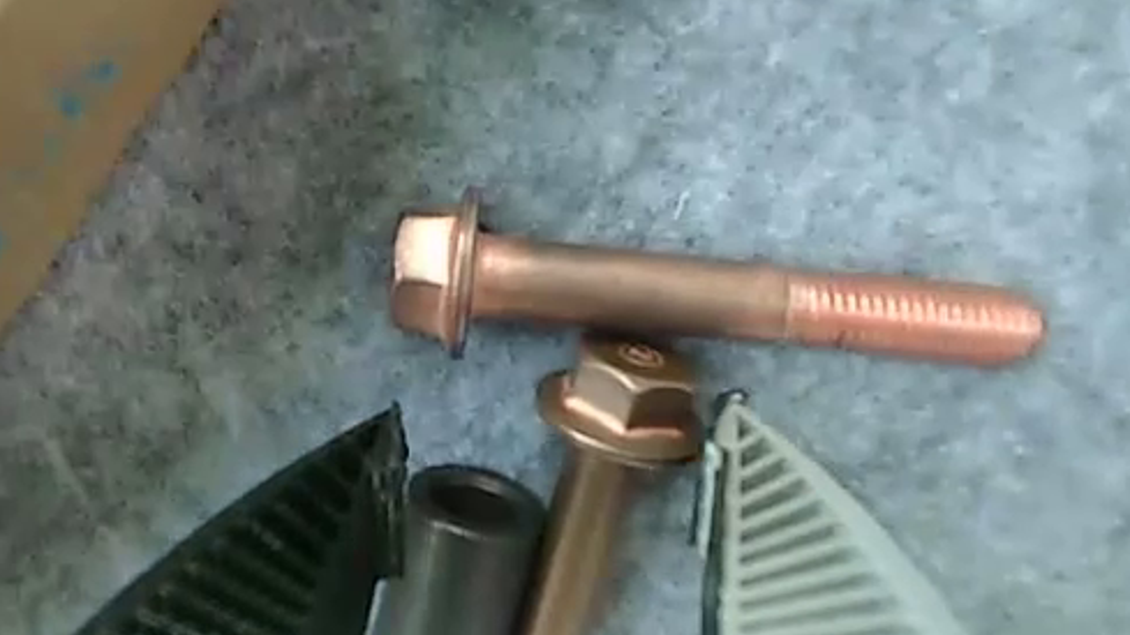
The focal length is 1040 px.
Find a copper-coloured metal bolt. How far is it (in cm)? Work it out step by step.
Pixel: (456, 271)
Edges: (394, 272), (955, 282)
Size in pixels = √((955 - 394)² + (282 - 272)²) = 561 px
Physical size ≈ 7.2 cm
Distance from the camera = focal length · physical size / size in pixels = 1040 · 7.2 / 561 = 13.3 cm
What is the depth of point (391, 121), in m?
0.14
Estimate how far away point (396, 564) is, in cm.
12.3
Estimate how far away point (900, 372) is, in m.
0.14
